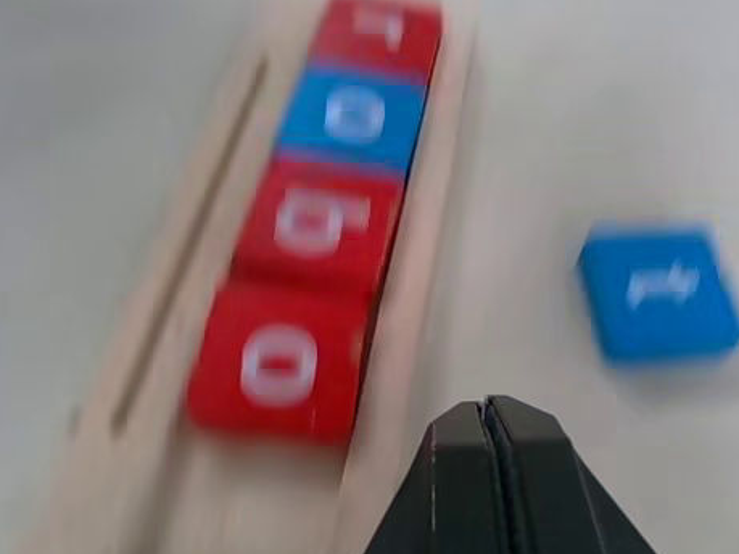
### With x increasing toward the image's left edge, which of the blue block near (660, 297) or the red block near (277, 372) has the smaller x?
the blue block

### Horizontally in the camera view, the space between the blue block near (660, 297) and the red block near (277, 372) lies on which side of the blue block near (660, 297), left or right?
left

